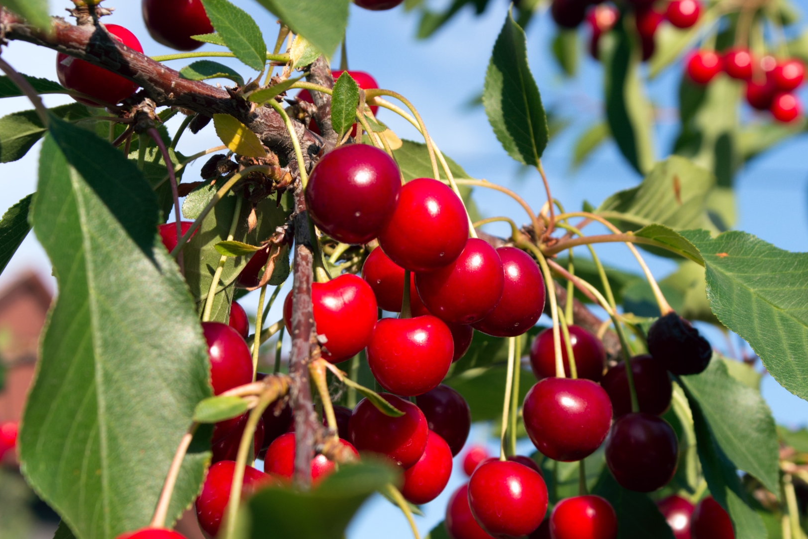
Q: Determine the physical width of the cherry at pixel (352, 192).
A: Approximately 2.1 centimeters.
